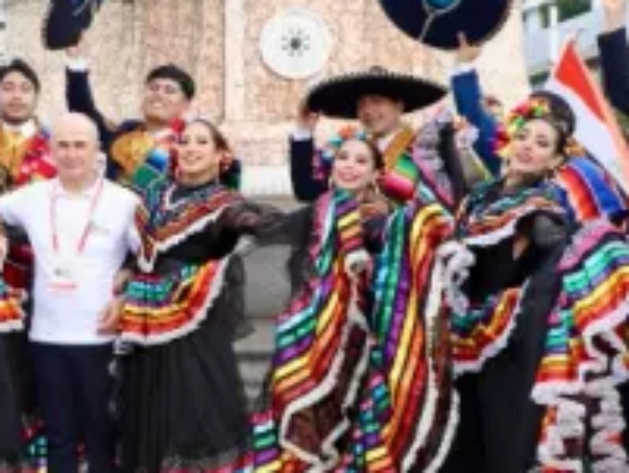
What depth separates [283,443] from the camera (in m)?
5.46

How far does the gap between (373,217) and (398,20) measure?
1032mm

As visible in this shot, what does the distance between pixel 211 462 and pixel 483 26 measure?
1.78m

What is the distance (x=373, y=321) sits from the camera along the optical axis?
18.0 ft

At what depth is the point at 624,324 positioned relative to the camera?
4.82 m

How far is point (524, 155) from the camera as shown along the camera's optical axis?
17.1 feet

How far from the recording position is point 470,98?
6087 mm

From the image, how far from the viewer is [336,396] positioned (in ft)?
18.1

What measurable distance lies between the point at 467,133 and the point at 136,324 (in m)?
1.36

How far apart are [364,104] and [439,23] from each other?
459mm

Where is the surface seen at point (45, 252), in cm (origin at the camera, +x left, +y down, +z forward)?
(91, 5, 572)

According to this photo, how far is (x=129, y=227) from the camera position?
5749mm

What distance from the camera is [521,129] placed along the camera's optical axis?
526cm

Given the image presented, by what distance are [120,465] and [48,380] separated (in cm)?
40

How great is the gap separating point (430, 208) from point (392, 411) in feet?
2.11

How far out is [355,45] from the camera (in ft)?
39.8

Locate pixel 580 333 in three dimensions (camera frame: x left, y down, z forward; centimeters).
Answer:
(-72, 26, 482)

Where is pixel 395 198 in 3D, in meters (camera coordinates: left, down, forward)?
(-0.26, -0.12, 5.70)
